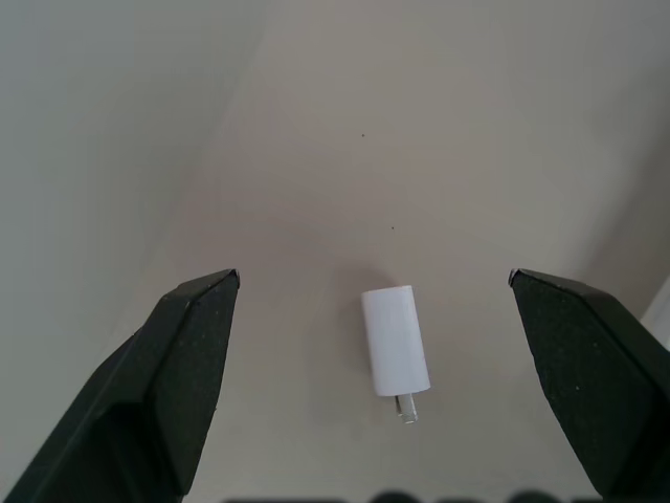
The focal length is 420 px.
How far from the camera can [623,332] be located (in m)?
0.07

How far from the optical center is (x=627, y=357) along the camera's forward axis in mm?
63

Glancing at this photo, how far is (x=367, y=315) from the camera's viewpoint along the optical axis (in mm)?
183

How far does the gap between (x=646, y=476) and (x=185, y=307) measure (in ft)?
0.26

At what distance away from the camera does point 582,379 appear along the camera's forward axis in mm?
73

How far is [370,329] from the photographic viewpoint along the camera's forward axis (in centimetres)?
18.2

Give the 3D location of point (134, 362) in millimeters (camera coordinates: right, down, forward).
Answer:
(-31, 17, 62)

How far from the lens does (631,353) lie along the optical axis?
0.207 feet

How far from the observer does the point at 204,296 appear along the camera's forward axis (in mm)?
79

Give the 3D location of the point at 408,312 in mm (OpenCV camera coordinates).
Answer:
(32, 26, 181)

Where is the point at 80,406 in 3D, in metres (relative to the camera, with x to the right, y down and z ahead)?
(-0.038, 0.023, 0.059)

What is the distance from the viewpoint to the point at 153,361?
6.2 centimetres

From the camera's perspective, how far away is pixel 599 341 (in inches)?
2.72

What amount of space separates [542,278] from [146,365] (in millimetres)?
81

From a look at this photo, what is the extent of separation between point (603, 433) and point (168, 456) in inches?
2.82

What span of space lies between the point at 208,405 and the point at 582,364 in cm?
7.0
